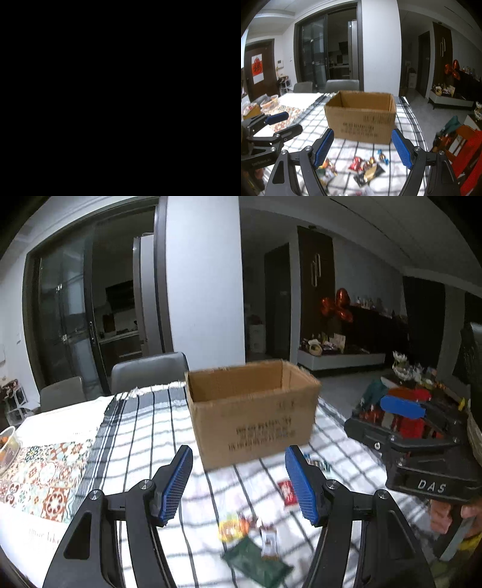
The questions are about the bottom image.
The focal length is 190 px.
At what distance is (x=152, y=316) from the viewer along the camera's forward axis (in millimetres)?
1291

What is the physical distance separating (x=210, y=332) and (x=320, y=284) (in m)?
1.916

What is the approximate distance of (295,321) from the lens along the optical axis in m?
2.476

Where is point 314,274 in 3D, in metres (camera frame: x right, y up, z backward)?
(1.046, 1.764, -1.979)

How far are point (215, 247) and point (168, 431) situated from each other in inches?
54.54

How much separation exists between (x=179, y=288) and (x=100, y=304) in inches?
105.93

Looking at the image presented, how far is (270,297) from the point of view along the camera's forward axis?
303.0 cm

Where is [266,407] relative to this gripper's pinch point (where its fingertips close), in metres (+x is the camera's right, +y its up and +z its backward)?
(0.045, 0.026, -0.164)

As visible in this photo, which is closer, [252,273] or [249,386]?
[249,386]

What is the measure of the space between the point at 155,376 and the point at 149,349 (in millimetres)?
963

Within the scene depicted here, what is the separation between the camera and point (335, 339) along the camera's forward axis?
2365 mm

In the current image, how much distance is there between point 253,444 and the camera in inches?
13.00

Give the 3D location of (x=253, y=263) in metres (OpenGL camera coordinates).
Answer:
(0.292, 2.739, -2.939)

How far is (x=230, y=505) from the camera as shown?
0.269 m

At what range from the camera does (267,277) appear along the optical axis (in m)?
2.887

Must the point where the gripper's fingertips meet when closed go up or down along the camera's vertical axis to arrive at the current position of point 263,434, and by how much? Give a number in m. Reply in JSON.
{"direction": "down", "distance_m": 0.024}

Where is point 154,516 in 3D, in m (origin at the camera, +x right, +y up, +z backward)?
(-0.035, -0.048, -0.060)

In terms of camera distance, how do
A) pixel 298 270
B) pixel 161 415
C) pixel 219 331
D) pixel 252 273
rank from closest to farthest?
pixel 161 415 → pixel 219 331 → pixel 298 270 → pixel 252 273

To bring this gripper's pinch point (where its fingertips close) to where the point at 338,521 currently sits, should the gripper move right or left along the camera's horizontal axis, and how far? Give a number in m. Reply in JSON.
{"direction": "right", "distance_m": 0.038}

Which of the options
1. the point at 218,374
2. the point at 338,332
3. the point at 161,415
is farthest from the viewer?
the point at 338,332

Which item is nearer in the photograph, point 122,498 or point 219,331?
point 122,498

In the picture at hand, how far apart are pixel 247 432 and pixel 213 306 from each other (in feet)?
4.175

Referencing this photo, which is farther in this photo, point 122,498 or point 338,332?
point 338,332

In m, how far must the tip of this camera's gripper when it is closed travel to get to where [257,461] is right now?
0.245

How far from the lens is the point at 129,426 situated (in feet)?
1.528

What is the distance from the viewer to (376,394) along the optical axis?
50.1cm

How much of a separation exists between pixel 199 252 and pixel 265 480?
1.496m
